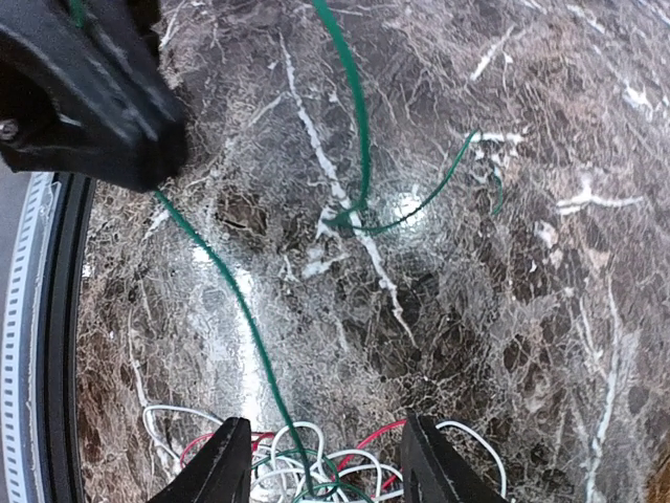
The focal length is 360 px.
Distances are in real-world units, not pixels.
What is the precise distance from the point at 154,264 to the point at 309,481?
16.9 cm

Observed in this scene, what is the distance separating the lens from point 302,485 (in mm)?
163

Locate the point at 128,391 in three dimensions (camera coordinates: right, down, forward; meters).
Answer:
(-0.131, 0.092, 0.202)

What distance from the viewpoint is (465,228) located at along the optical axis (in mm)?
189

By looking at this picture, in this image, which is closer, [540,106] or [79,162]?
[79,162]

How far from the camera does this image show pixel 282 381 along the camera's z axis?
7.26 inches

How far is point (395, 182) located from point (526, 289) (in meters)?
0.10

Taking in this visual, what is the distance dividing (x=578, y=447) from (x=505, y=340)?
0.08m

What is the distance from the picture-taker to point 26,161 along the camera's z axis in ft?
0.25

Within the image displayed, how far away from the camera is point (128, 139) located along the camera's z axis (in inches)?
2.04

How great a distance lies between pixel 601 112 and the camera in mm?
191

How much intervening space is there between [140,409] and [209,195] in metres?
0.15

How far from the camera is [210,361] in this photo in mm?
197

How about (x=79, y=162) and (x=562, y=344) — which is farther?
(x=562, y=344)

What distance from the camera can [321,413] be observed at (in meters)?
0.17

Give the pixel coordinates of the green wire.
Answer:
(444, 183)

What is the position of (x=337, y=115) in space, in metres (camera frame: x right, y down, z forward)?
(0.008, -0.093, 0.233)

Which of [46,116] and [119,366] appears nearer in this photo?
[46,116]
